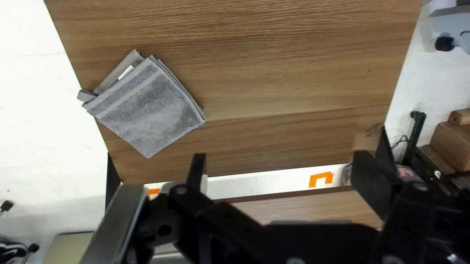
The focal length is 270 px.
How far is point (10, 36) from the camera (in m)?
1.067
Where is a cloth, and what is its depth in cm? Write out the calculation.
Location: (145, 107)
Opposite edges: (111, 73), (177, 139)
Size in the image = sqrt((177 - 111)**2 + (139 - 73)**2) = 93 px
Actual size ~ 17.0 cm
Depth = focal length * actual size / size in the image = 270 * 17.0 / 93 = 49.4 cm
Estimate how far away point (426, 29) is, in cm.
123.7
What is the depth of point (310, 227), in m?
0.094
